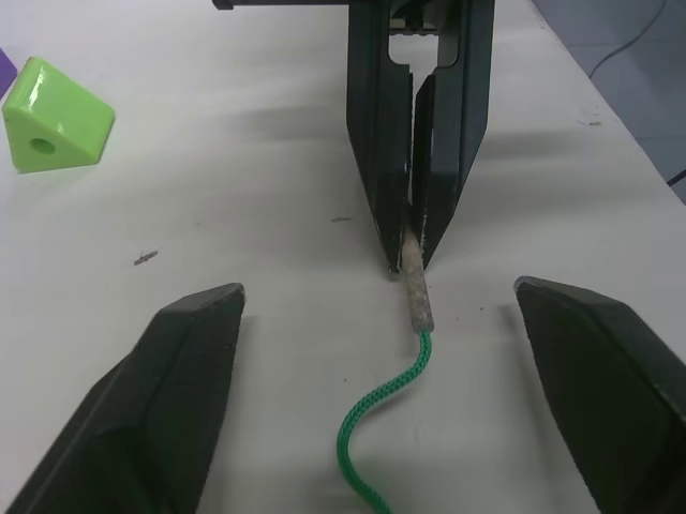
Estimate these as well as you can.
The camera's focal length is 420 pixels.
Tell me the distance from the viewpoint to the point at 152,140. Use cm. Reply in plain English. -> The scene depth at the point at 152,140 is 16.5 cm.
Tell me the distance from the viewpoint to the point at 468,100. Use cm. Reply in plain English. -> The scene depth at the point at 468,100 is 10.2 cm.
Tell me the distance from the viewpoint to the point at 426,349. Use cm. Reply in plain English. -> The scene depth at the point at 426,349 is 10.5 cm.
Tell me the distance from the viewpoint to the point at 263,347. Use cm. Reply in plain English. -> The scene depth at the point at 263,347 is 11.1 cm.
Tell me the distance from the viewpoint to the point at 496,397. Use cm. Reply in plain English. -> The scene depth at the point at 496,397 is 9.9 cm.
